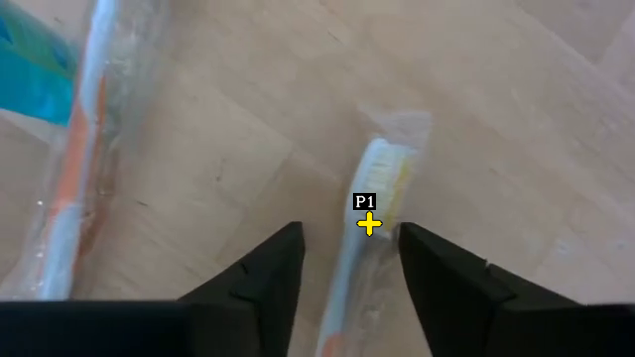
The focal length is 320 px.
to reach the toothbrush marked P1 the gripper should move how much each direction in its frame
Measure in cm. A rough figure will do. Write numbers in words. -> right: zero centimetres, then up: one centimetre, then back: one centimetre
